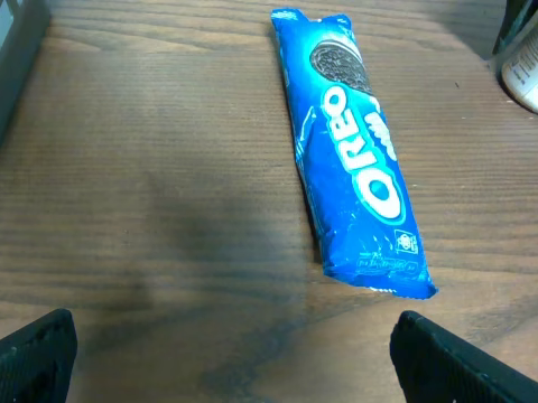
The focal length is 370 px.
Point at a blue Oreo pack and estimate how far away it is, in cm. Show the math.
Position in the image: (346, 161)
Edges: (300, 169), (390, 142)
Apparent size = √((390 - 300)² + (169 - 142)²) = 94 px
Real size ≈ 5.1 cm
Depth = focal length · real size / apparent size = 370 · 5.1 / 94 = 20.1 cm
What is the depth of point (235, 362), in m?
0.167
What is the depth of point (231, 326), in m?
0.174
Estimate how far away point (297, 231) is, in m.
0.200
